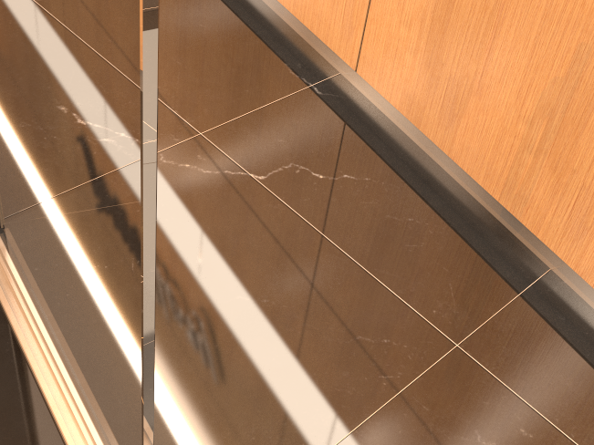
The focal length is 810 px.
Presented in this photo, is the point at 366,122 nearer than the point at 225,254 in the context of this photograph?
No

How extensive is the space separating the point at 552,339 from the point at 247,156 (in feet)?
3.25

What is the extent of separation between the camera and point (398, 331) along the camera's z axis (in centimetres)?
198

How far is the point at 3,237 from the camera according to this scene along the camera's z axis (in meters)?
1.86

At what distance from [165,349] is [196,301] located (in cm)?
16

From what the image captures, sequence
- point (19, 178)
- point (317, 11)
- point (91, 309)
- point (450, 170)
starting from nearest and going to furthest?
point (91, 309) → point (19, 178) → point (450, 170) → point (317, 11)

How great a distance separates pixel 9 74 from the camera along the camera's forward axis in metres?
1.31

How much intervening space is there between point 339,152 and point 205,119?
426mm

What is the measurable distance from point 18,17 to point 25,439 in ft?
2.95

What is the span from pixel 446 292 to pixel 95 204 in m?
1.21

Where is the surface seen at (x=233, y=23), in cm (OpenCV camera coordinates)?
(-23, -73, 293)

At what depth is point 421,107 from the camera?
2.37 meters

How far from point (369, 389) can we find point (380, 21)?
3.73ft

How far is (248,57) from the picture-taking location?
277cm

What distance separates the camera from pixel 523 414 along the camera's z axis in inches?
72.7

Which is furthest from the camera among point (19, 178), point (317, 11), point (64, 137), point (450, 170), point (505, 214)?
point (317, 11)

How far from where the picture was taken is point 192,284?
6.57ft

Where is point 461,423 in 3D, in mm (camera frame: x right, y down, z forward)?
(364, 445, 1809)

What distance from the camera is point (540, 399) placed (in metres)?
1.88

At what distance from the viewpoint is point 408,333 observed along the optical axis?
1977mm

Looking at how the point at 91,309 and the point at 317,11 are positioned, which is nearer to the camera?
the point at 91,309

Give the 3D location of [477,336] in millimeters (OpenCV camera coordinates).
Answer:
(444, 279, 1996)

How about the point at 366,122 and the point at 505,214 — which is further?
the point at 366,122
